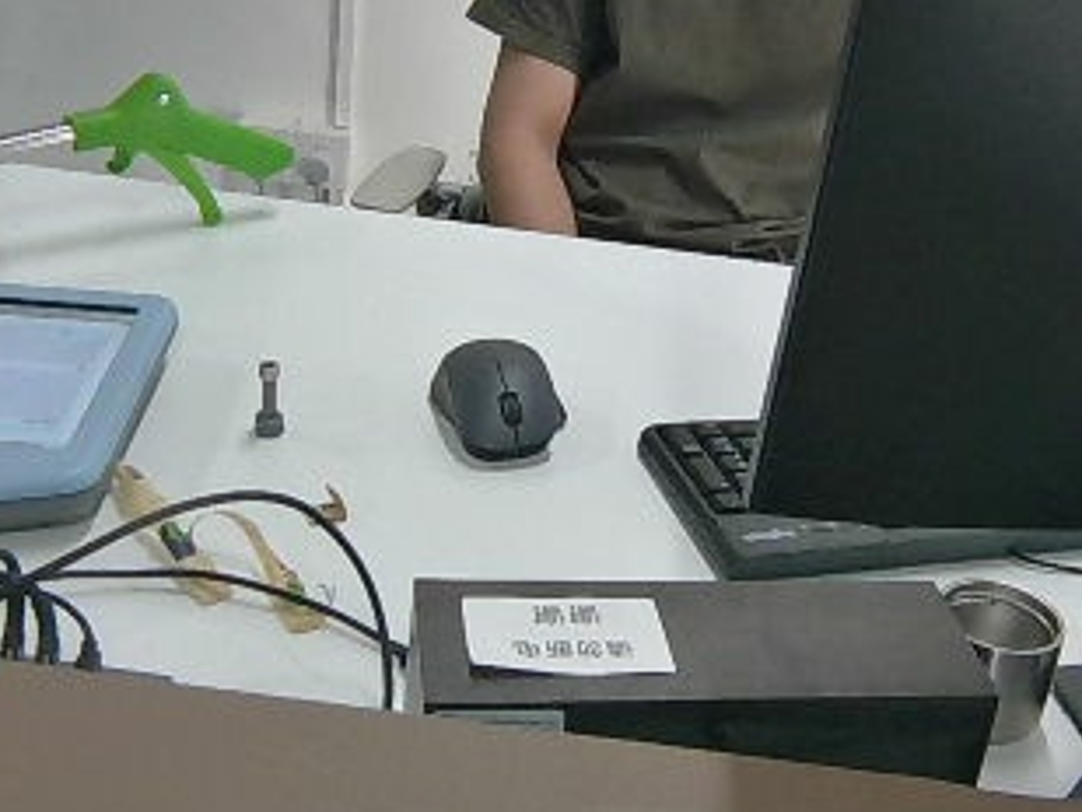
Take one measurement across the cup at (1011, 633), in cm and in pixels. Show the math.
True size ≈ 6.2 cm
Edge pixels: (995, 584), (1039, 720)
Apparent size = √((1039 − 995)² + (720 − 584)²) = 143 px
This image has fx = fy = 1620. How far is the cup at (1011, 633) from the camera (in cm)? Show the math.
Distance from the camera = focal length × true size ÷ apparent size = 1620 × 6.2 ÷ 143 = 70.2 cm
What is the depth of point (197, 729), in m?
0.510
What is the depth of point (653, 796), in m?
0.507
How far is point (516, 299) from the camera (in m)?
1.088
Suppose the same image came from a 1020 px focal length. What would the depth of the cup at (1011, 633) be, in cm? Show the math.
Distance from the camera = focal length × true size ÷ apparent size = 1020 × 6.2 ÷ 143 = 44.2 cm
